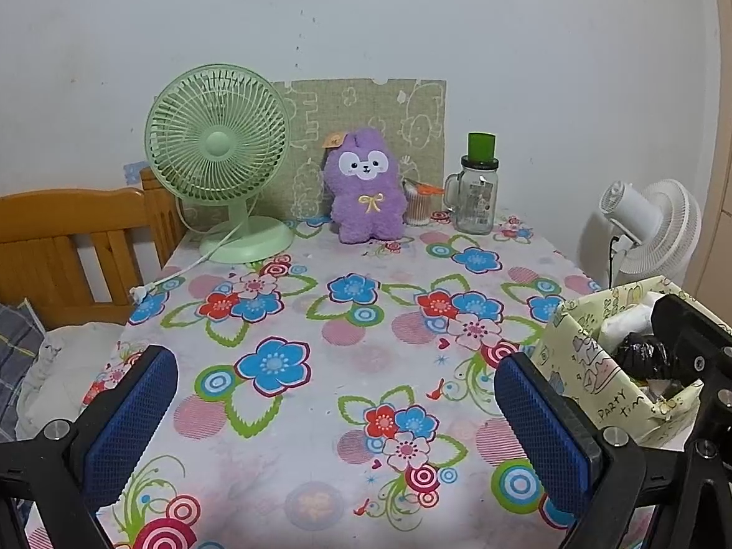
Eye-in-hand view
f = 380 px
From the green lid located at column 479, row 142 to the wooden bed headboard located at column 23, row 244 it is 1048 mm.
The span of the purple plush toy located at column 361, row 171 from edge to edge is 124 mm.
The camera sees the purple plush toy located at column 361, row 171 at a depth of 678 mm.
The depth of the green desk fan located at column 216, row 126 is 499 mm.
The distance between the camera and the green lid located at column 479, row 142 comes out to 639 mm.
